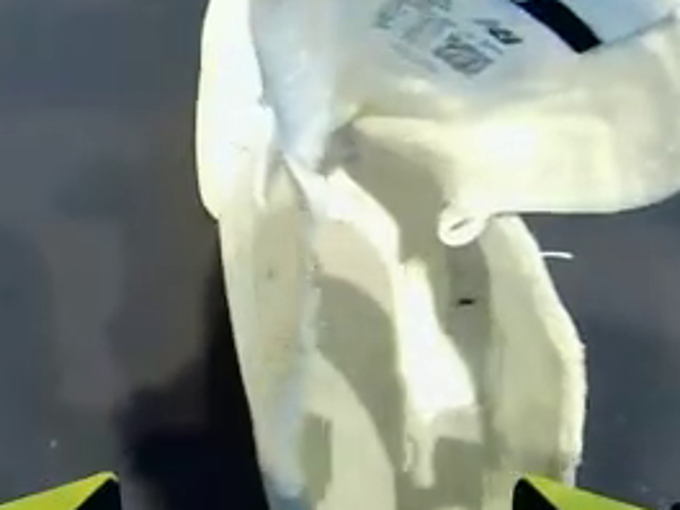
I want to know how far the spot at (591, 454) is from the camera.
20.6 centimeters
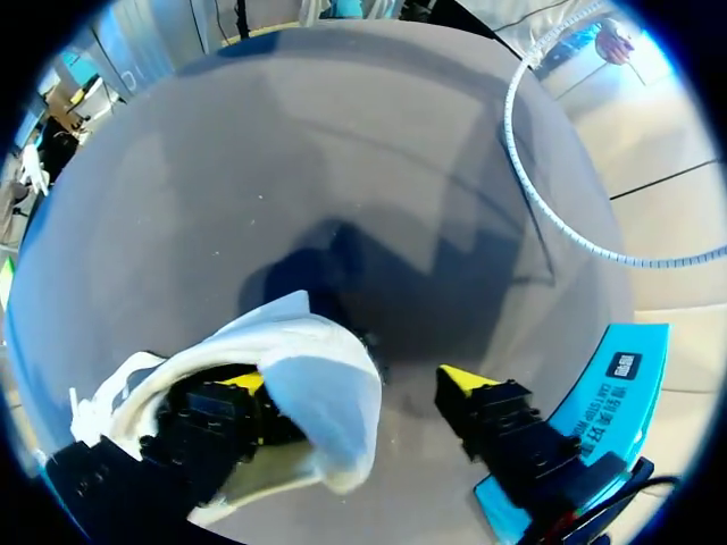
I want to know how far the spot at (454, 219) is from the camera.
19.2 centimeters
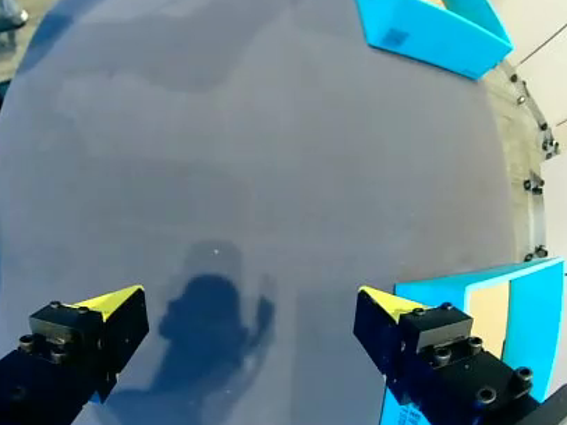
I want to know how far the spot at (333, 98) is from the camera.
42.0 centimeters
